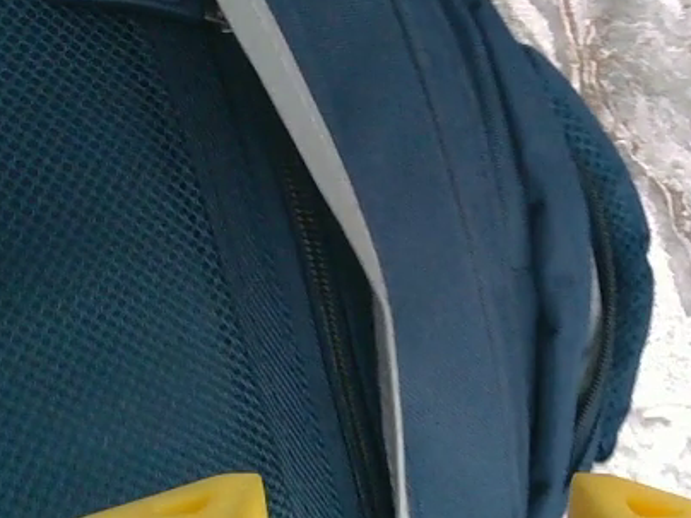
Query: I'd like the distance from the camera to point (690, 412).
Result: It's 33.9 centimeters away.
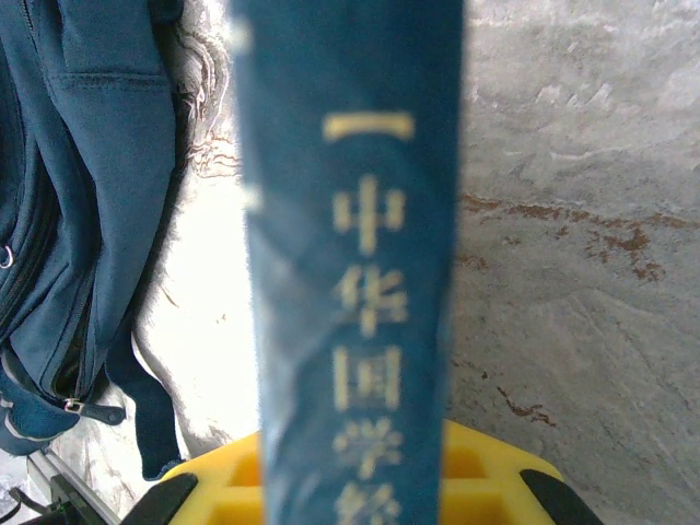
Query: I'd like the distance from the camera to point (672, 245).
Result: It's 8.7 centimeters away.
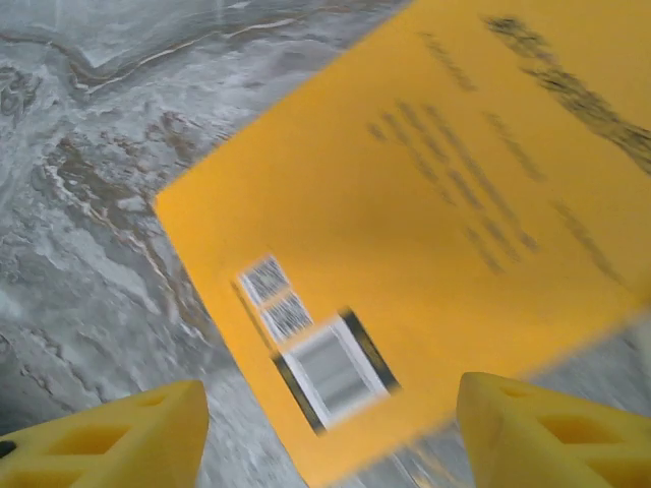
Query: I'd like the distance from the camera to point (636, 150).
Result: It's 13.6 centimeters away.
